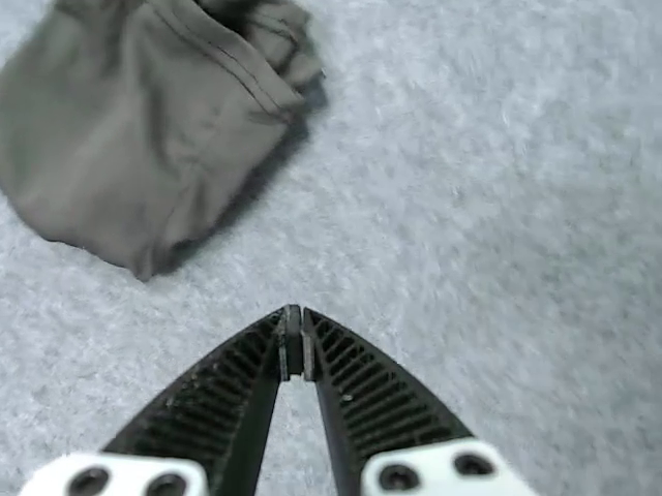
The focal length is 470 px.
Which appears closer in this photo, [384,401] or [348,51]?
[384,401]

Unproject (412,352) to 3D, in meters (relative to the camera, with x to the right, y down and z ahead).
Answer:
(0.057, 0.065, 0.282)

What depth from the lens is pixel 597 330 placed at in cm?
26.6

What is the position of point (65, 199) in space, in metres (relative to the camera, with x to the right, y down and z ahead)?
(-0.142, -0.025, 0.266)

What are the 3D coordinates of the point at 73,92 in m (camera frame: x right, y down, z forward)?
(-0.142, -0.088, 0.275)

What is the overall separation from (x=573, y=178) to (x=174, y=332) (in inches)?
9.98

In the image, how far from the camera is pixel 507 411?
0.907 feet

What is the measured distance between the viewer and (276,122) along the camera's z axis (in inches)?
10.42

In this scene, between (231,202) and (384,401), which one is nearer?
(384,401)

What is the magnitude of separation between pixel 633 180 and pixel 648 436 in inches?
5.75

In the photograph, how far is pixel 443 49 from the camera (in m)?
0.27

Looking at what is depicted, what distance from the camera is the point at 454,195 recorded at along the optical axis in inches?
10.72

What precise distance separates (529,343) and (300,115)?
188 mm

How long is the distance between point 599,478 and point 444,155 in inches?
8.20

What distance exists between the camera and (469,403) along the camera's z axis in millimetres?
279

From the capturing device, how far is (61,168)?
0.27 meters

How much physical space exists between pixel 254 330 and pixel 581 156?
0.23 metres

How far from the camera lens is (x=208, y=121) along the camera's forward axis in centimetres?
26.6

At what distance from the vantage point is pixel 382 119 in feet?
0.90

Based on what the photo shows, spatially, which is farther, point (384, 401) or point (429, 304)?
point (429, 304)

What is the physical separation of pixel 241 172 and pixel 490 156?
142mm
